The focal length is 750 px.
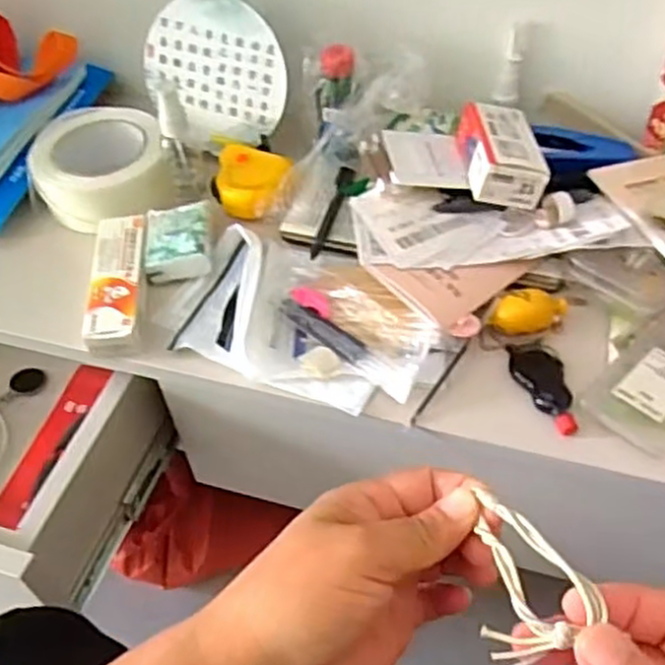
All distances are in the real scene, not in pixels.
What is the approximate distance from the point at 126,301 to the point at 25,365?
0.791ft

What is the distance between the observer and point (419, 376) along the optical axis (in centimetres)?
54.4

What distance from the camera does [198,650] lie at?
266 mm

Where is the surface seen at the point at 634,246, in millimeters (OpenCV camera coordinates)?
(238, -67, 595)

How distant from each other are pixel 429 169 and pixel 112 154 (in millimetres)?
299

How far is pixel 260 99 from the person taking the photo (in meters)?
0.711

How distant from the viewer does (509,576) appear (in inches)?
10.41

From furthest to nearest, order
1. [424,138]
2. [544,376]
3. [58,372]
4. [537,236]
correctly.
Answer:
[58,372], [424,138], [537,236], [544,376]

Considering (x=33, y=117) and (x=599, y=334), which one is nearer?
(x=599, y=334)

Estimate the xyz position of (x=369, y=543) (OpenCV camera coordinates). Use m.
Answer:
(0.014, 0.078, 0.273)

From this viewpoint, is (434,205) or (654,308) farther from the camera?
(434,205)

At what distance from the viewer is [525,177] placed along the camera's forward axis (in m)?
0.585

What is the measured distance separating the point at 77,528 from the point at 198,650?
1.195 feet

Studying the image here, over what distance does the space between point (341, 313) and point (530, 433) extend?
0.551ft

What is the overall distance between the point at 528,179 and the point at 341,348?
19.6 centimetres

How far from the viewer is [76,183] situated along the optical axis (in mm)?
673

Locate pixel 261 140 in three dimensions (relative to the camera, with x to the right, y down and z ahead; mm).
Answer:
(-68, -184, 727)

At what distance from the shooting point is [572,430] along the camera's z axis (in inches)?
20.30

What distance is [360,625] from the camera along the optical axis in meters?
0.271

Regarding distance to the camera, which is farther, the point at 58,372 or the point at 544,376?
the point at 58,372

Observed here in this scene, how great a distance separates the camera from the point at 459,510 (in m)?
0.296

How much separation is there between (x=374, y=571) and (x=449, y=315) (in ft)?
1.015

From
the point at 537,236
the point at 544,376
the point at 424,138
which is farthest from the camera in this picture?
the point at 424,138
